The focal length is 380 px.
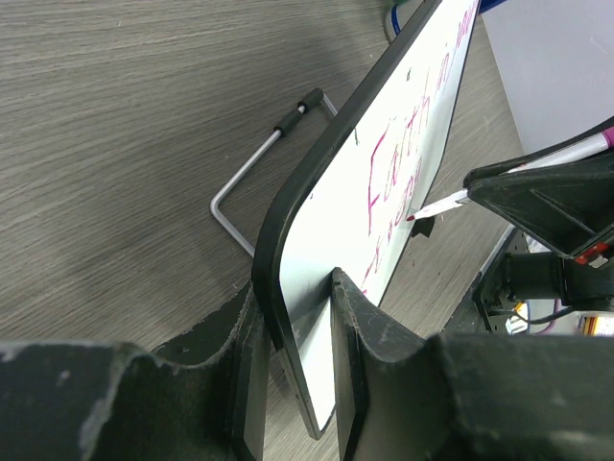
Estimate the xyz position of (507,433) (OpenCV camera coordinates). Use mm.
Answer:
(16, 16, 30)

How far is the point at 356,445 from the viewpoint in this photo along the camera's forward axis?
0.077 meters

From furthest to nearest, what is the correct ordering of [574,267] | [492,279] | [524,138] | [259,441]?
[524,138], [492,279], [574,267], [259,441]

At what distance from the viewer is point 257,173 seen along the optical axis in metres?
0.266

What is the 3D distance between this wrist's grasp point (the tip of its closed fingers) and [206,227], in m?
0.105

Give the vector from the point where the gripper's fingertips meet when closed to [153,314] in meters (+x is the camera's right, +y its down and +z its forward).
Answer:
(-0.081, 0.026, 0.055)

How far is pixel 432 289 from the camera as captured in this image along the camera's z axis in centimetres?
40.0

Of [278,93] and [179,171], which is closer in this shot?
[179,171]

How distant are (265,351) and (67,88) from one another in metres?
0.174

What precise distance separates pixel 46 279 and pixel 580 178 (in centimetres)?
29.4

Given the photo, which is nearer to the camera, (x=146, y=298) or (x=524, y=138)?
(x=146, y=298)

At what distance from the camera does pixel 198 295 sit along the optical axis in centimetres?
22.3

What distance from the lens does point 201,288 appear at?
0.225 metres

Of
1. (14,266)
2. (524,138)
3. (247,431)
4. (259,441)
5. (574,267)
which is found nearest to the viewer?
(247,431)

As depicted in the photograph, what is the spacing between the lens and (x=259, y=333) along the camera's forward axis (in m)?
0.101

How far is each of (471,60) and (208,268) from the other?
535 millimetres

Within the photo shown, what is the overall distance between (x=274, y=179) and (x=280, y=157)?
1.9 centimetres

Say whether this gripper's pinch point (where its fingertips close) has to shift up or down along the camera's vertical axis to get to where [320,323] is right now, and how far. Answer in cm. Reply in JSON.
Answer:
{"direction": "down", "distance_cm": 1.9}

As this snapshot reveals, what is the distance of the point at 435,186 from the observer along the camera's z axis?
43.3 centimetres

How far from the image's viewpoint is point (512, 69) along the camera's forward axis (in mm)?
642

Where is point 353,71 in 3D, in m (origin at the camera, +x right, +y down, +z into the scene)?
(0.044, -0.154, 0.359)

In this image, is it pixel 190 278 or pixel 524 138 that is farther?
pixel 524 138

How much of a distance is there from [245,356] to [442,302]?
37.2cm

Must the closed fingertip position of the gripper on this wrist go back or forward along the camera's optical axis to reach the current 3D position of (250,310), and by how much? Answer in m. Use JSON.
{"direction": "back", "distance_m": 0.049}

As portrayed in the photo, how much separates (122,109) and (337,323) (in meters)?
0.178

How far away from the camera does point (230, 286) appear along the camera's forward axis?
0.239 metres

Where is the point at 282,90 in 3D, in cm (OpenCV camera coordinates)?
(-2.0, -11.0, 29.3)
